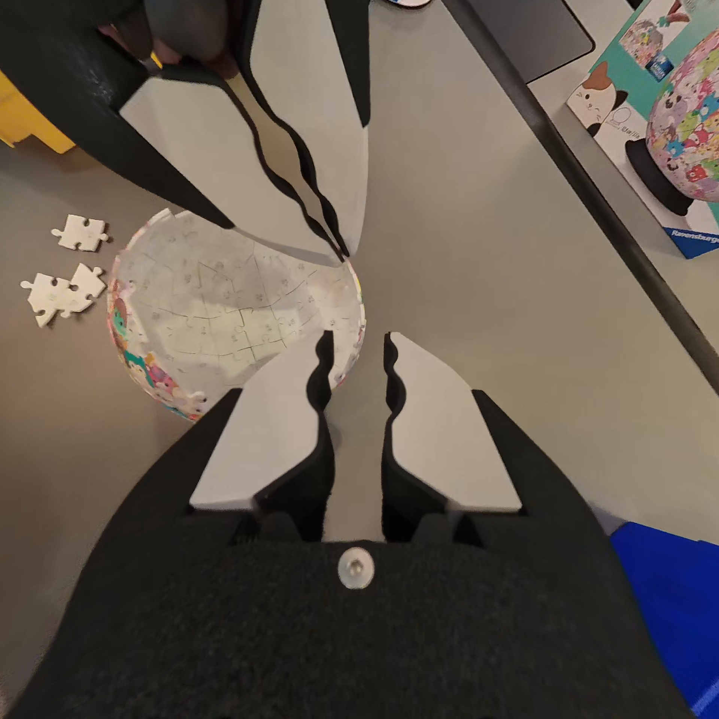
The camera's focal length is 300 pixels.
Compute the depth of the spot at [685, 164] in camera coordinates. A rough figure will do. Tell me briefly.
Answer: Relative to the camera, the spot at [685, 164] sits at a depth of 25 centimeters.
Where along the depth axis is the spot at [513, 134], counting from the camera? A rough figure will do. Tell me briefly.
Answer: The distance between the lens and the spot at [513, 134] is 29 centimeters.
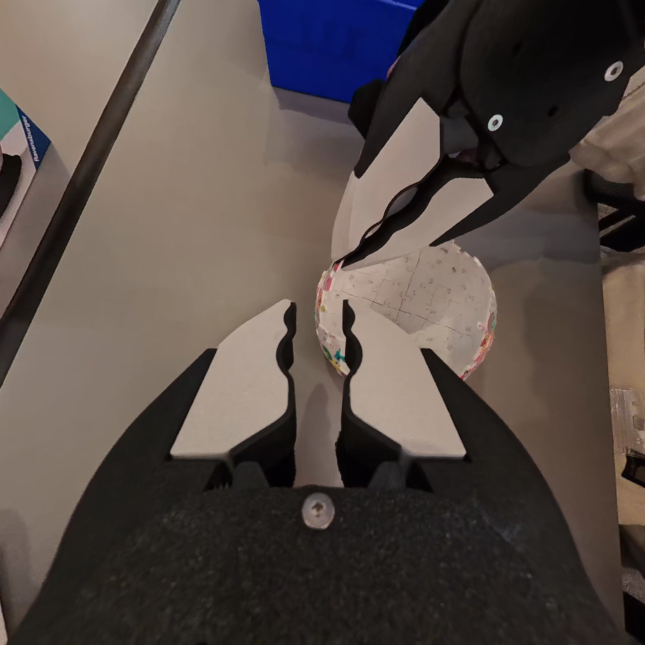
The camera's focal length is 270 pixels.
Compute the depth of the spot at [314, 255] in camera coordinates. A rough figure will do. Tell me briefly.
Answer: Relative to the camera, the spot at [314, 255] sits at a depth of 29 centimeters.
Where along the depth axis is the spot at [93, 256], counting from the camera? A rough figure will do. Tell me briefly.
Answer: The distance between the lens and the spot at [93, 256] is 26 centimeters.
